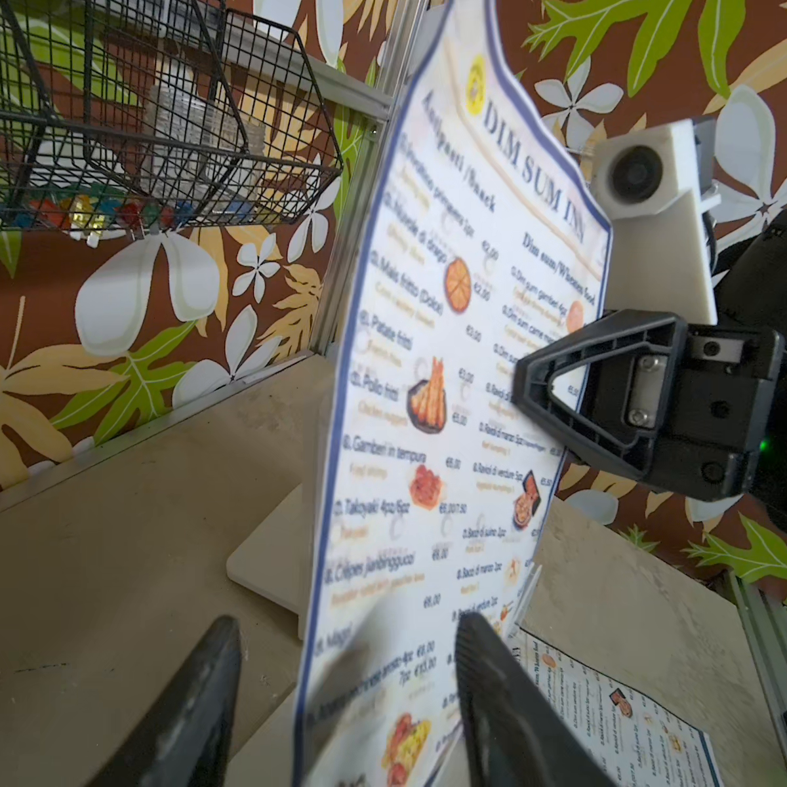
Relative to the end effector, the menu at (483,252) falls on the right.
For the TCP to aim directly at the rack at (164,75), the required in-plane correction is 15.7 cm left and 14.1 cm up.
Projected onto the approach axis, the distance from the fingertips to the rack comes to 37.9 cm.
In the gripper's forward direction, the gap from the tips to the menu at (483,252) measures 6.9 cm.
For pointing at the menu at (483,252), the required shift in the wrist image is up.
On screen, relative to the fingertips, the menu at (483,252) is higher.
